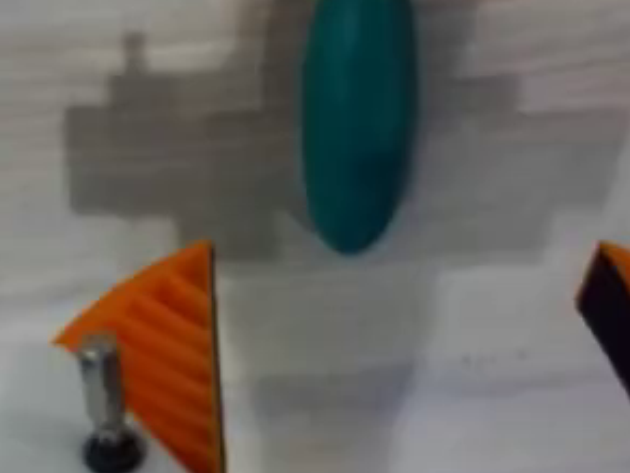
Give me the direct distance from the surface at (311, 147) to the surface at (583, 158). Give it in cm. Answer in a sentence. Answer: The vector from the surface at (311, 147) to the surface at (583, 158) has a length of 9.7 cm.
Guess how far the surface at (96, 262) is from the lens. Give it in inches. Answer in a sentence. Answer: The surface at (96, 262) has a depth from the camera of 10.2 in.
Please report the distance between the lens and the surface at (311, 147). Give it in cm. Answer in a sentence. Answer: The camera sees the surface at (311, 147) at a depth of 23.3 cm.
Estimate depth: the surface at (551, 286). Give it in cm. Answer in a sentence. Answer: In this image, the depth of the surface at (551, 286) is roughly 28.9 cm.
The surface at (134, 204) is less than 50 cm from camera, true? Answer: Yes.
